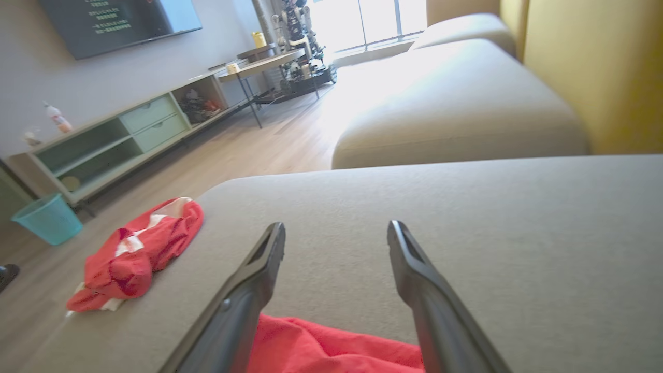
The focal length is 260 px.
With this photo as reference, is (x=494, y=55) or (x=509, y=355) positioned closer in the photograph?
(x=509, y=355)

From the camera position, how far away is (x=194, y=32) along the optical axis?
2.504 meters

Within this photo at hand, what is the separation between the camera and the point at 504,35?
1357mm

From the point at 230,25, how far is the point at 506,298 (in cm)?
367.3

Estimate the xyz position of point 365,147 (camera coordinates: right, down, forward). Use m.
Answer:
(0.087, -0.153, 0.650)

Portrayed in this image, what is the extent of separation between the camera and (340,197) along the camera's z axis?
39.9 cm

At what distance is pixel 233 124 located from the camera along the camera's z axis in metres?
2.653

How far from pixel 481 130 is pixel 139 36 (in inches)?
107.05

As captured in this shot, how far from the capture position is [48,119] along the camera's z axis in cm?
159.6

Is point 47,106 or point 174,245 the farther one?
point 47,106

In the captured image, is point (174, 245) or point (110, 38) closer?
point (174, 245)

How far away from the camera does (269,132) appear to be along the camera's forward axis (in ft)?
6.879

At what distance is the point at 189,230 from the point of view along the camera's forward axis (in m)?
0.432

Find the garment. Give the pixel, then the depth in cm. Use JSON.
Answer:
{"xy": [331, 347], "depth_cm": 21.3}

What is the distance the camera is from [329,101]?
235.7 centimetres

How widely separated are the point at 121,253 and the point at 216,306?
1.311 feet

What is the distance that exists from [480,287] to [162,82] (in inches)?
114.47

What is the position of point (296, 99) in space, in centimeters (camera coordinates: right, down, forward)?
(-39.0, -117.7, 277.9)
